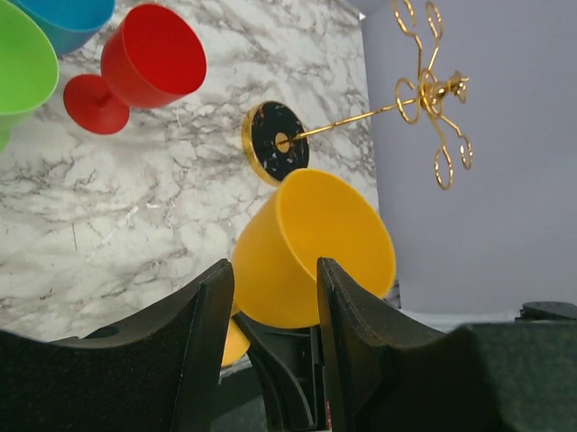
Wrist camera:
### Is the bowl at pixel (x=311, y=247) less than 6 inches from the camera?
no

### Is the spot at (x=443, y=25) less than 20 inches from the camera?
no

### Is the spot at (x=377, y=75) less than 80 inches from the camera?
yes

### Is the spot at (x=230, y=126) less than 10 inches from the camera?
no

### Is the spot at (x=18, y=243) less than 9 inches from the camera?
no

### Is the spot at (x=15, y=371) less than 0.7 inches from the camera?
no

